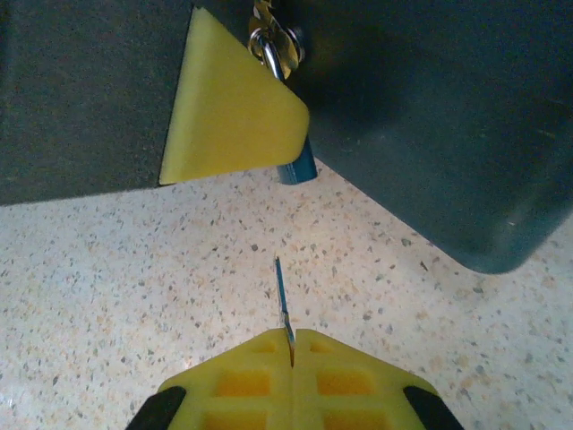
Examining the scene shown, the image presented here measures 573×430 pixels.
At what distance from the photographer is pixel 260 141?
0.084m

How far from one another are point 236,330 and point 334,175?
8.6 cm

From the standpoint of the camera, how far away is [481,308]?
12.8cm

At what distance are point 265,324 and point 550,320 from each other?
10.8 centimetres

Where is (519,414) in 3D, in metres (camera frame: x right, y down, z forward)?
(0.076, 0.064, 0.114)

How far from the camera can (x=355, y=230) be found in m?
0.156

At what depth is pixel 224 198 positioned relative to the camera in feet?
0.627

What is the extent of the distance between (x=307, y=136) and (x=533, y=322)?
0.102m

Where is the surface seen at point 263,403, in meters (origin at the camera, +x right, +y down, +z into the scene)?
(-0.004, 0.032, 0.060)

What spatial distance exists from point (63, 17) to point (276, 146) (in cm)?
4.8

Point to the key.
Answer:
(282,300)

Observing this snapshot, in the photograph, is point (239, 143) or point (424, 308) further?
point (424, 308)

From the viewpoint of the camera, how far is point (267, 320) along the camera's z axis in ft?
0.519

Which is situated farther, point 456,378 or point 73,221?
point 73,221

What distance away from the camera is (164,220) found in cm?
20.3

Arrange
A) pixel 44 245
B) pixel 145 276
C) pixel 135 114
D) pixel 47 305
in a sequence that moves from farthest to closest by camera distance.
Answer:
pixel 44 245, pixel 47 305, pixel 145 276, pixel 135 114

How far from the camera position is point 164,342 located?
17.5 centimetres

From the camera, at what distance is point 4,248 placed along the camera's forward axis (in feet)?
0.834
